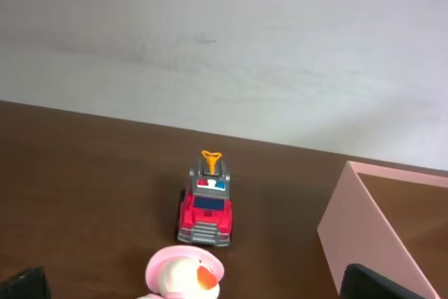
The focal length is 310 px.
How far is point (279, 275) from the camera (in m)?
0.320
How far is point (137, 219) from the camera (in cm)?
36.6
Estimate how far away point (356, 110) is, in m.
0.576
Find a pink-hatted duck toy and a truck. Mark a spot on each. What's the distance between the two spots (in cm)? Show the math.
Pink-hatted duck toy: pixel (184, 270), depth ≈ 23.9 cm
Truck: pixel (203, 228), depth ≈ 32.0 cm
Difference across the image ≈ 2.4 cm
Depth difference = 32.0 - 23.9 = 8.1 cm
Distance = √(difference across the image² + depth difference²) = √(2.4² + 8.1²) = 8.4 cm
